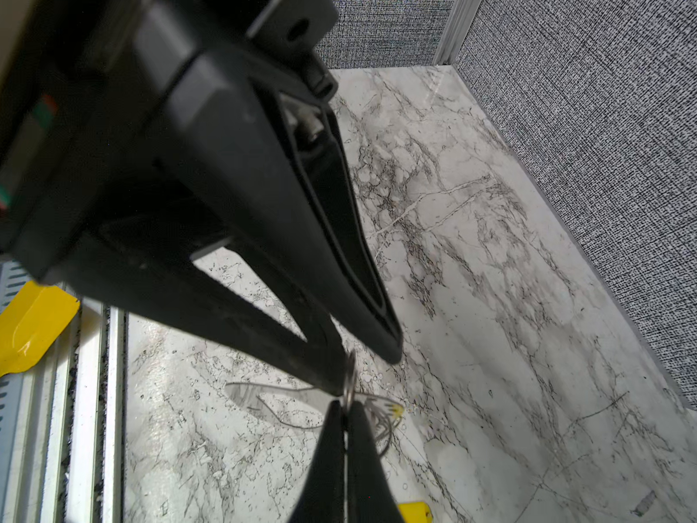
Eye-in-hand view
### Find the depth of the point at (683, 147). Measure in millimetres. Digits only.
407

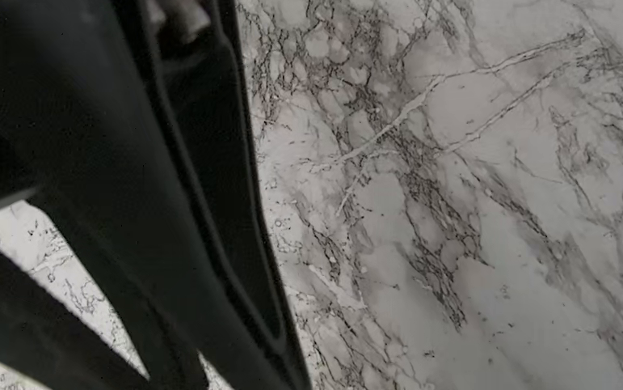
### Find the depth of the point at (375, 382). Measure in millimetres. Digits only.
375

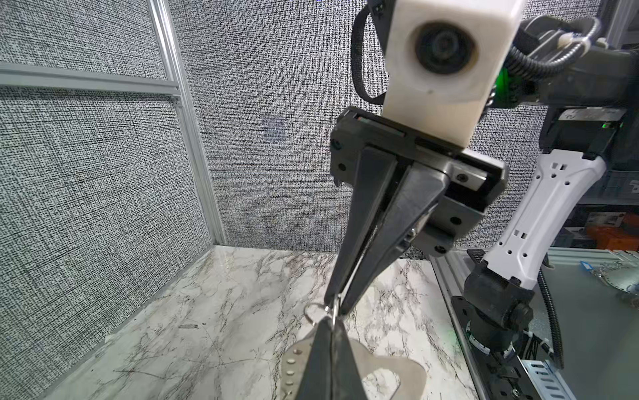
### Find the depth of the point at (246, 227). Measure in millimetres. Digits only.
806

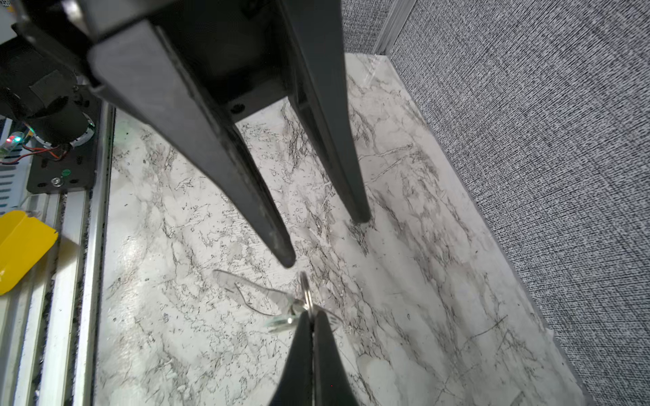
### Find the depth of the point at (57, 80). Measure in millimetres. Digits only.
280

